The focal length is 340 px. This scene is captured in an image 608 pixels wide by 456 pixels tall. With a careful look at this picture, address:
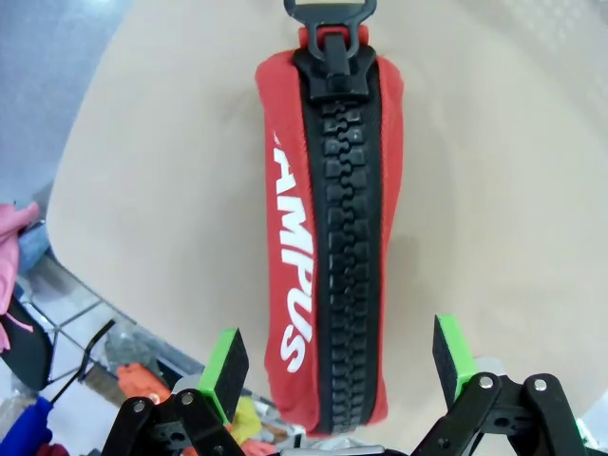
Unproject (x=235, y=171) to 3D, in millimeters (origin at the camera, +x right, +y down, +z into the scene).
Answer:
(-46, -40, 218)

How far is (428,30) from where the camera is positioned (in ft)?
0.595

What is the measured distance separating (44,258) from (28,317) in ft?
1.600

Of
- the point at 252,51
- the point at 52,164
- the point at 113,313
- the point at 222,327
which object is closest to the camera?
the point at 252,51

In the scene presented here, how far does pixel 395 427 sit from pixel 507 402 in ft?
0.784

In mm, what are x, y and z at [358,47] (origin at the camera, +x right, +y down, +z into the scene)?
(20, -72, 120)

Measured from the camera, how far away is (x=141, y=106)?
0.207 meters

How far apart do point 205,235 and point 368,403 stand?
0.153 metres

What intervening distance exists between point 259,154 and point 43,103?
1469 mm

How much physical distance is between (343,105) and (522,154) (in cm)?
15.9

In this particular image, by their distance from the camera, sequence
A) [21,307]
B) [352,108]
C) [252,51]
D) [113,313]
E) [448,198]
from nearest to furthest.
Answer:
[352,108] < [252,51] < [448,198] < [21,307] < [113,313]

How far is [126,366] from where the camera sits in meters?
1.218

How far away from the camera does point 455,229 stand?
0.220 meters

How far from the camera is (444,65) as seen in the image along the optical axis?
0.615 ft

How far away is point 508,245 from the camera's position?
22.0 cm

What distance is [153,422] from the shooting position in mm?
88

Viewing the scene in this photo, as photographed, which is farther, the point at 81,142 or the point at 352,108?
the point at 81,142

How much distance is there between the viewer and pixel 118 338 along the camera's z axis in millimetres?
1253

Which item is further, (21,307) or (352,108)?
(21,307)

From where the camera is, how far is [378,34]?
0.185m

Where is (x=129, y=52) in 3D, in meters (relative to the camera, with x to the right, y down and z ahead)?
(-0.123, -0.126, 0.195)

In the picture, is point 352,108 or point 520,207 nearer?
point 352,108

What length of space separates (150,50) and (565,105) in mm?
294
